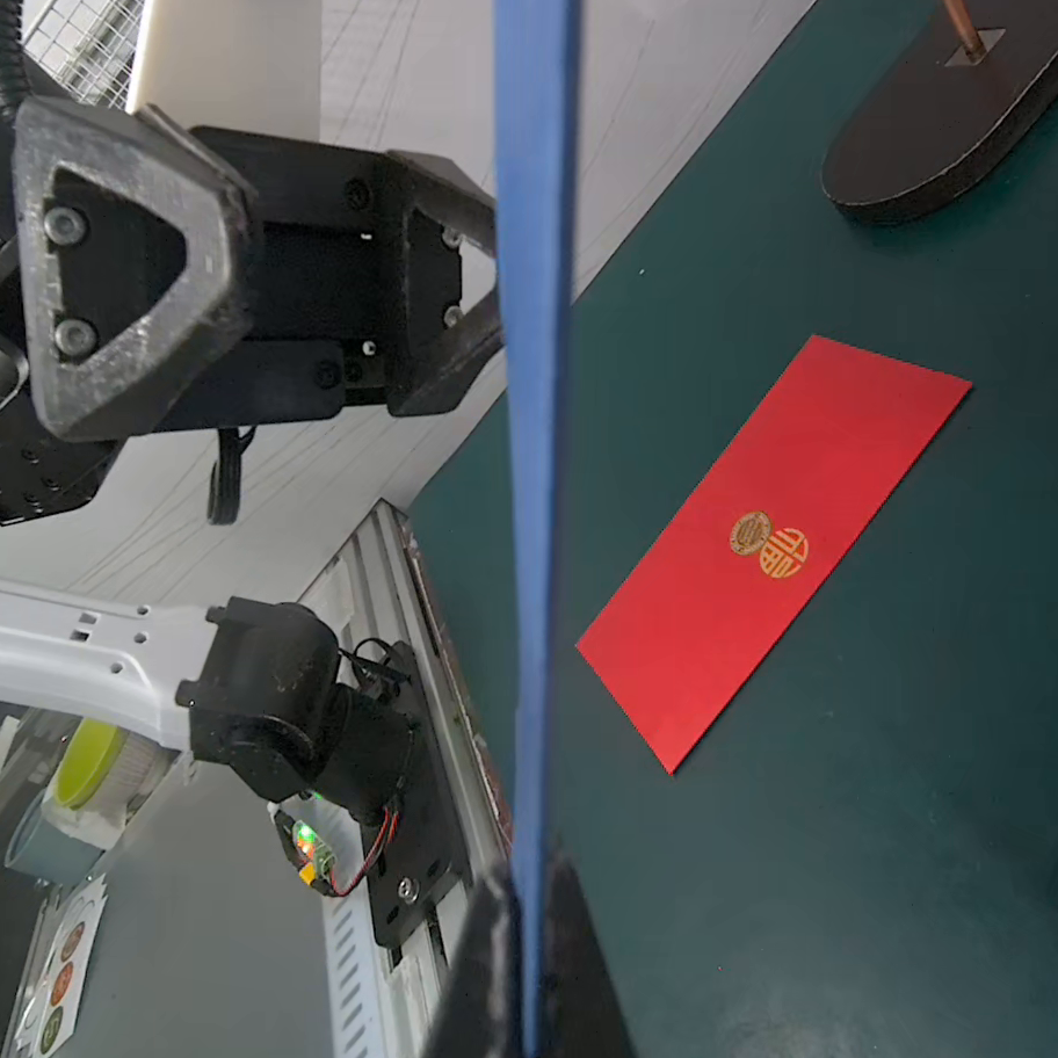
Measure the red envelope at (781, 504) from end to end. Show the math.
Physical size ≈ 20.3 cm
Opposite edges: (625, 710), (893, 359)
Size in pixels = √((893 − 625)² + (710 − 359)²) = 442 px
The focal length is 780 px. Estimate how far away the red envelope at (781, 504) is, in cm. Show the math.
Depth = focal length × physical size ÷ size in pixels = 780 × 20.3 ÷ 442 = 35.8 cm
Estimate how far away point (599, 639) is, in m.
0.422
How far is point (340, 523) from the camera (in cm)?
76.5
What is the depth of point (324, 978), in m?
0.456
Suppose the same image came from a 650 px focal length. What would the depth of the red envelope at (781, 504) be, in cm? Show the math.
Depth = focal length × physical size ÷ size in pixels = 650 × 20.3 ÷ 442 = 29.9 cm
